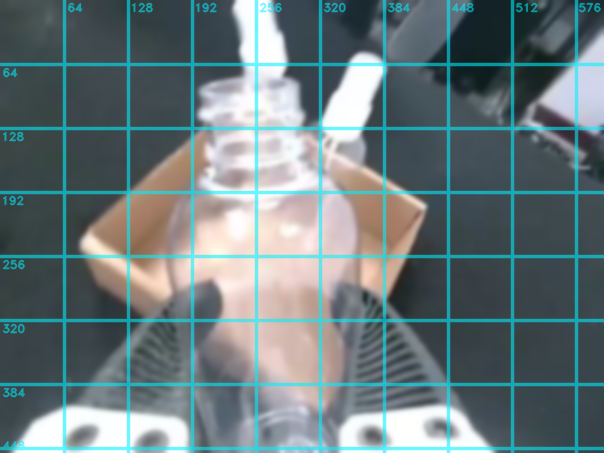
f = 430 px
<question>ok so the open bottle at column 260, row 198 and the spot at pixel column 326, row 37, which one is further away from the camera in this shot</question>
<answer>spot at pixel column 326, row 37</answer>
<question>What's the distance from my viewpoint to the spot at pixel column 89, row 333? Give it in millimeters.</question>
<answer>251</answer>
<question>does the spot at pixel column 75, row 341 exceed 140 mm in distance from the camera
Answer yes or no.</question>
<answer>Yes</answer>
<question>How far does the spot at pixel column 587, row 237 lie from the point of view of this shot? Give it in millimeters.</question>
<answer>347</answer>
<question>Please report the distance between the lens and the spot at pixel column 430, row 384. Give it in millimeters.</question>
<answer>86</answer>
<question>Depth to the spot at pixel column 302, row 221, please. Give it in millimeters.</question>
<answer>87</answer>
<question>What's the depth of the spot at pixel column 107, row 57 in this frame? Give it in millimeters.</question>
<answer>357</answer>
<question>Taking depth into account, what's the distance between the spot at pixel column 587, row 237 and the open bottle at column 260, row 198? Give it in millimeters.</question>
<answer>358</answer>
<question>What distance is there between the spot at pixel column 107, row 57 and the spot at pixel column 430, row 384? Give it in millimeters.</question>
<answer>369</answer>
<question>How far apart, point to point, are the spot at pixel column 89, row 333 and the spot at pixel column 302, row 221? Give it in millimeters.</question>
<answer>214</answer>
